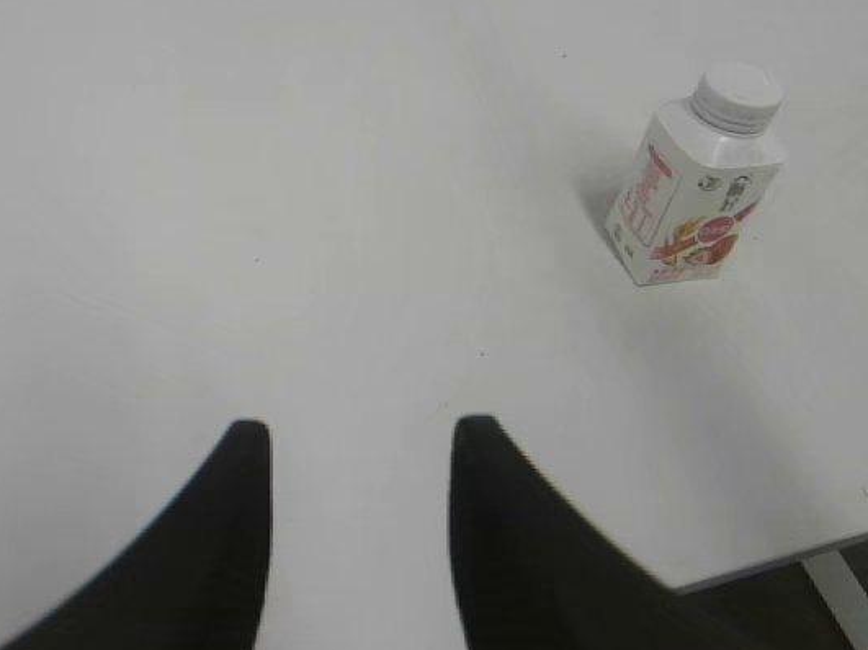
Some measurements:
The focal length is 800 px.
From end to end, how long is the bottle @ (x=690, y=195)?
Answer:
approximately 109 millimetres
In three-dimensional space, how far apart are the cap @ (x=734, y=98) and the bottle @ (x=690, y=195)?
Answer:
approximately 43 millimetres
